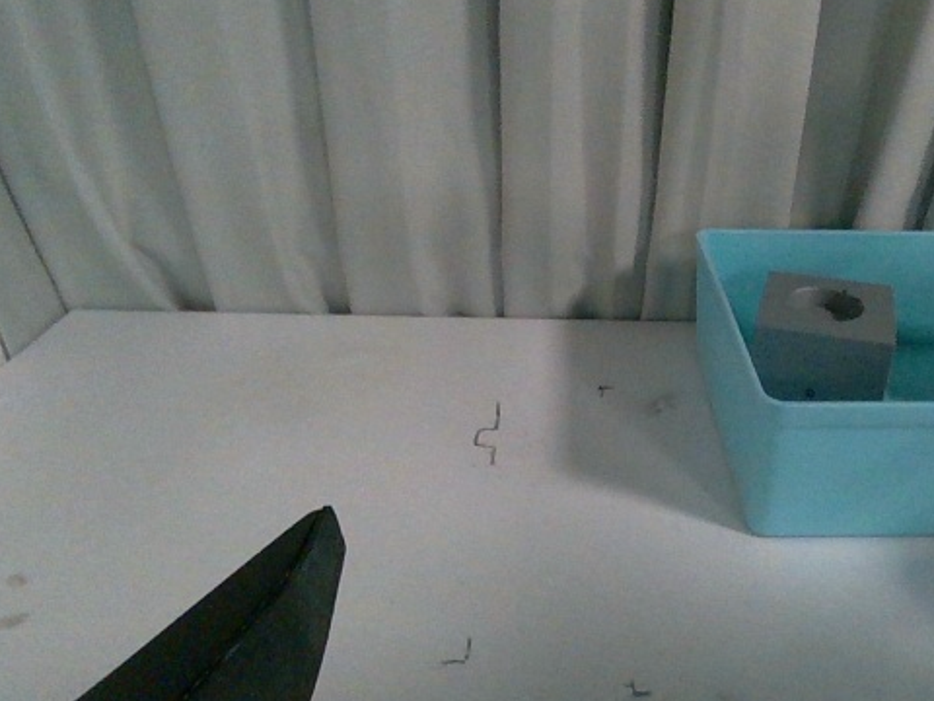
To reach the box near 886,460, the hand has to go right.
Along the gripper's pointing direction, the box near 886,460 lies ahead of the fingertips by 26 cm.
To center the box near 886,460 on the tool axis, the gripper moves 16 cm right and 19 cm down.
